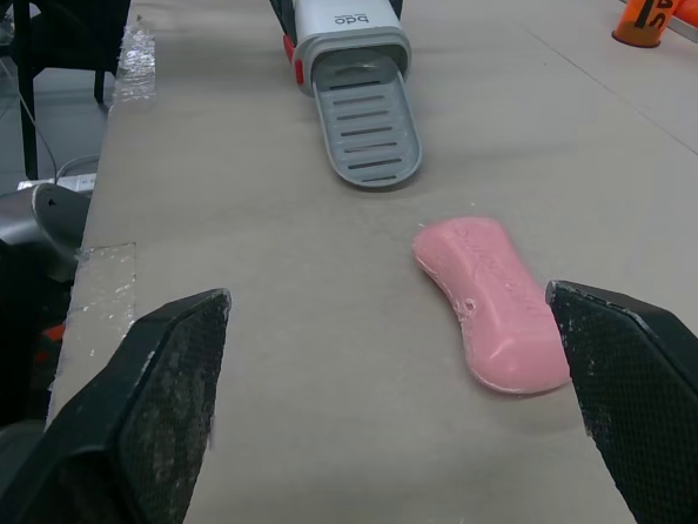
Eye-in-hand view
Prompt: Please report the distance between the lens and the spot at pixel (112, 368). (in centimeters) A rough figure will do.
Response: 7 cm

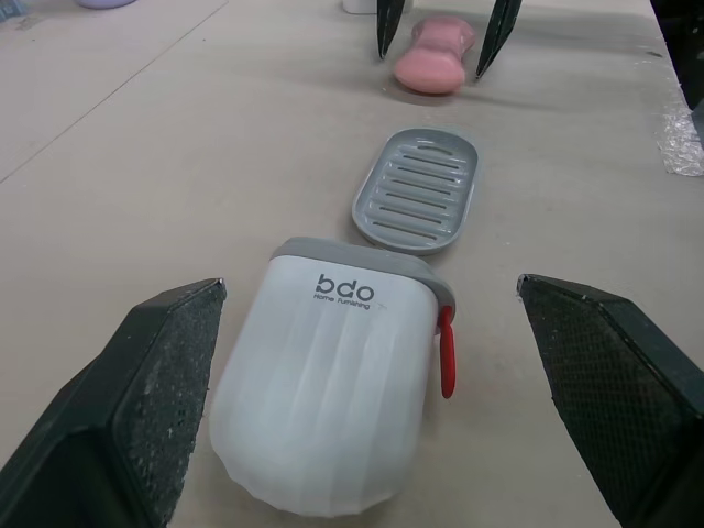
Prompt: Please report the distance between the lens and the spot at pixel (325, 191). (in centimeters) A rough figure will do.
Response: 24 cm

